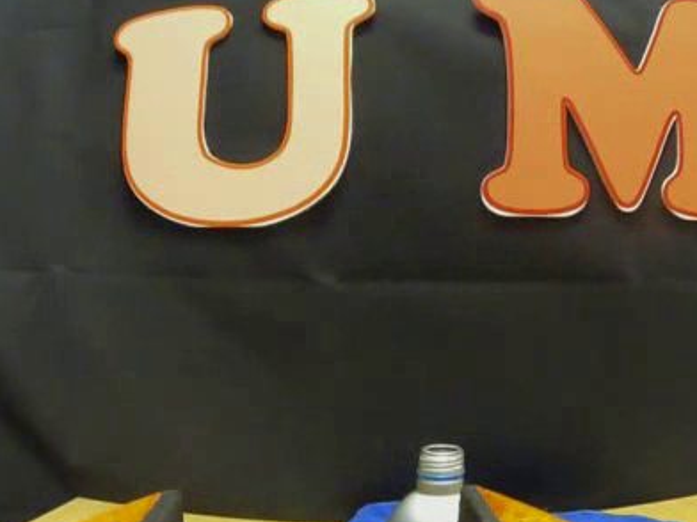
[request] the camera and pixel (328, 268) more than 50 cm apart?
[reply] Yes.
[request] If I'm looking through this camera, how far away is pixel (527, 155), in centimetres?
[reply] 61.8 cm.
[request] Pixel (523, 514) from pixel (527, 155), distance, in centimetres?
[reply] 56.1 cm.
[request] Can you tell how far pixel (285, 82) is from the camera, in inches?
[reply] 26.6 in.
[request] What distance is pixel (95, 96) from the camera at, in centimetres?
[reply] 68.7 cm.
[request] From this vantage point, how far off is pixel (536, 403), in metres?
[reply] 0.633 m.
